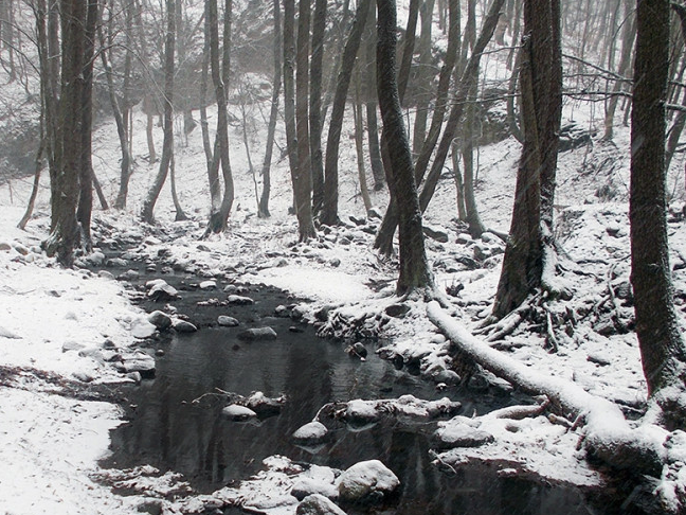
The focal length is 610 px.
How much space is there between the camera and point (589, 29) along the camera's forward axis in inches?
1163

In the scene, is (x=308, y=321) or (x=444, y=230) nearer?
(x=308, y=321)

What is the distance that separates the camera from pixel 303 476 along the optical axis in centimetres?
499

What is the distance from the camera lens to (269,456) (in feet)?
17.7

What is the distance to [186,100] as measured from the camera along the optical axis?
3103 centimetres

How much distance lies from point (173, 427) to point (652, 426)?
4.25m

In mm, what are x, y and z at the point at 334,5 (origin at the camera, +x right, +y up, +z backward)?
(-440, 12004, -28437)

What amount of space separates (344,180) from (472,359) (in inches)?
682

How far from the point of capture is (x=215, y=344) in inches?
343

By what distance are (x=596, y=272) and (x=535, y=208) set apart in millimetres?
1280

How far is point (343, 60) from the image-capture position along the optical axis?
1498 cm

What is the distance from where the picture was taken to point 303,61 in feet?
51.4

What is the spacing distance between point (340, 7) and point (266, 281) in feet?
65.0

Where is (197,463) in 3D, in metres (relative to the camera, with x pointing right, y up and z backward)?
(-1.24, -1.74, -5.19)

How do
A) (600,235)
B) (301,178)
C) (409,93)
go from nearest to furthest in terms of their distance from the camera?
(600,235)
(301,178)
(409,93)

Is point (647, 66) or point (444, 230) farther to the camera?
point (444, 230)

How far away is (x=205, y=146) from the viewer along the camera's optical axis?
2062 cm

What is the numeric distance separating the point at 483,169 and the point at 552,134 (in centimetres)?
1444

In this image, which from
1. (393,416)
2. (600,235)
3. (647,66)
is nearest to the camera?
(647,66)

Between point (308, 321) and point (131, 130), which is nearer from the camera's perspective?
point (308, 321)

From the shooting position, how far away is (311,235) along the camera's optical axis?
15230 millimetres

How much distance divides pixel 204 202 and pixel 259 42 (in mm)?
10702

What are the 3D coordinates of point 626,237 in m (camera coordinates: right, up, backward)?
(3.96, 0.28, -8.63)
